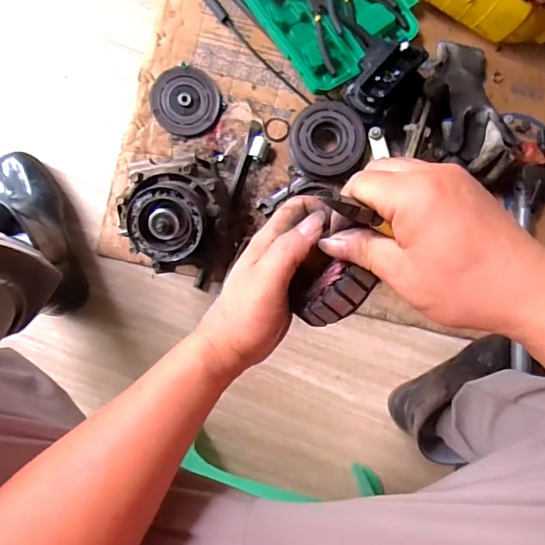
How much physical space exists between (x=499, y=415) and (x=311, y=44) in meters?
0.588

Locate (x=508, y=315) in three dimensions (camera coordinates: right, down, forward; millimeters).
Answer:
(114, 21, 221)

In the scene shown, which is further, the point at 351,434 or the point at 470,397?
the point at 351,434

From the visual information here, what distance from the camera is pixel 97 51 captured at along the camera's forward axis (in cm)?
142.7

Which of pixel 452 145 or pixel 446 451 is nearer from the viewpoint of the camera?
pixel 446 451

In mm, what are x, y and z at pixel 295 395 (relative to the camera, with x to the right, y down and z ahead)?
(36, 190, 707)

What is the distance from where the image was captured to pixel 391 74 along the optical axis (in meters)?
0.669

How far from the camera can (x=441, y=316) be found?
9.44 inches

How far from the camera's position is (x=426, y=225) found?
228 millimetres

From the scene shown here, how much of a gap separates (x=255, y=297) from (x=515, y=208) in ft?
1.937

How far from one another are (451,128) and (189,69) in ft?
1.376

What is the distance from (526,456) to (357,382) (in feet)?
1.162

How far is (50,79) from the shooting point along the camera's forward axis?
1.377m

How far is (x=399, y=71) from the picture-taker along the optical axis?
66.7 centimetres

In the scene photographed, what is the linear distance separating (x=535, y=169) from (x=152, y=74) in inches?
24.12

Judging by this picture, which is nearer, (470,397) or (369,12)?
(470,397)

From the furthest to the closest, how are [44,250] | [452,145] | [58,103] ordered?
[58,103] > [452,145] > [44,250]

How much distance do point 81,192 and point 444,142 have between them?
57.1 cm

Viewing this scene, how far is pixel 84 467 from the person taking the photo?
262 millimetres

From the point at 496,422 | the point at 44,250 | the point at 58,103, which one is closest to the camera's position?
the point at 496,422

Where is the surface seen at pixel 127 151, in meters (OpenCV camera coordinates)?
(-0.227, -0.189, 0.716)

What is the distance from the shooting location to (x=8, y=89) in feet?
4.419

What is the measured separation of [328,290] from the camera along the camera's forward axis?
0.295m
